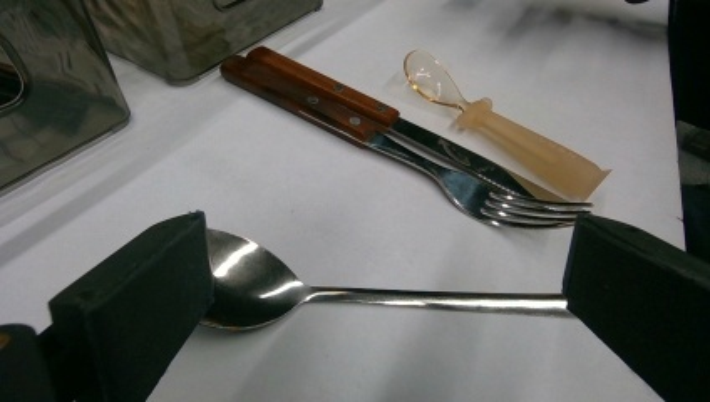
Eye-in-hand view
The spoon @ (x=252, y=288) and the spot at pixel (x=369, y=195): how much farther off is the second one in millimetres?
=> 45
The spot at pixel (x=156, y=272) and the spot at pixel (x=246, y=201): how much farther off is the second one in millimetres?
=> 92
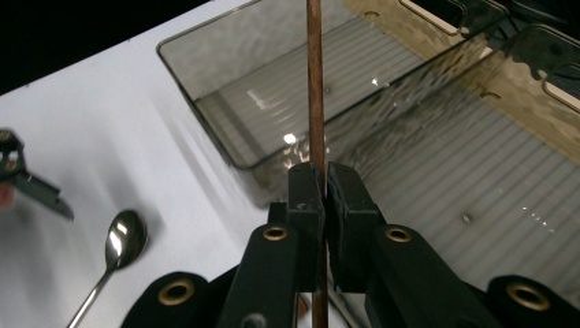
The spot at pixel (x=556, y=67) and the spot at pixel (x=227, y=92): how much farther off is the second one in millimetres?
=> 81
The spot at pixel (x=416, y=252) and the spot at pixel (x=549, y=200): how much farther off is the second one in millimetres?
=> 176
